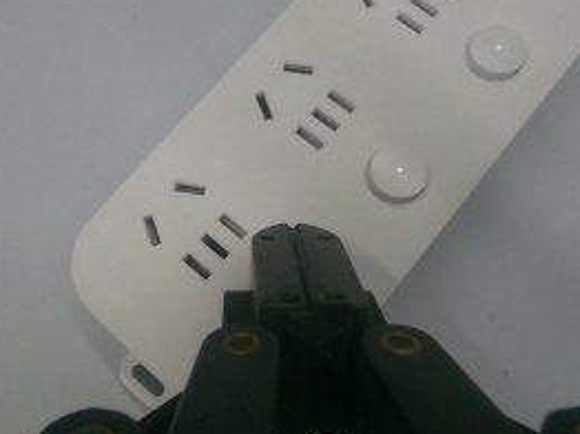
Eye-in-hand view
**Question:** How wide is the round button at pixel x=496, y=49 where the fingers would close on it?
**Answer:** Just about 1.5 cm.

